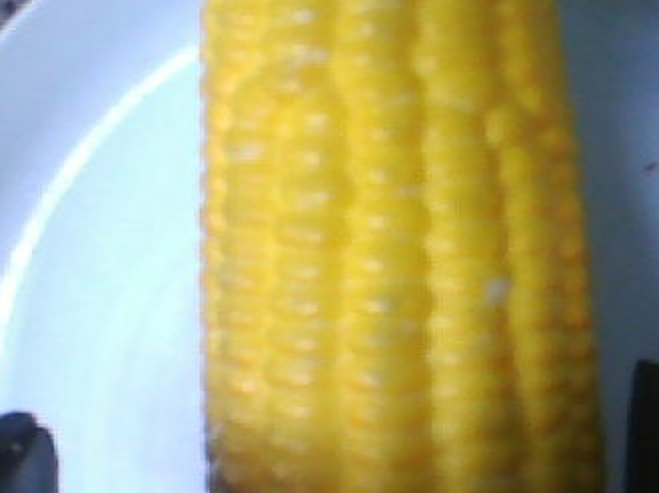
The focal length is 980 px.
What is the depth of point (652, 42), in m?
0.132
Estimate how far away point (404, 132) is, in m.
0.099
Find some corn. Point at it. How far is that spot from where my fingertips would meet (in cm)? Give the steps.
Where the fingertips would meet: at (354, 477), depth: about 11.7 cm
Corn: at (404, 440), depth: about 9.8 cm
Forward = object depth - fingertip depth = 9.8 - 11.7 = -1.9 cm
Right of the fingertips: about 0.4 cm
Down from the fingertips: about -0.9 cm
Straight-line distance = sqrt(forward^2 + right^2 + down^2) = sqrt((-1.9)^2 + 0.4^2 + (-0.9)^2) = 2.1 cm
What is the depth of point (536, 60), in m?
0.103
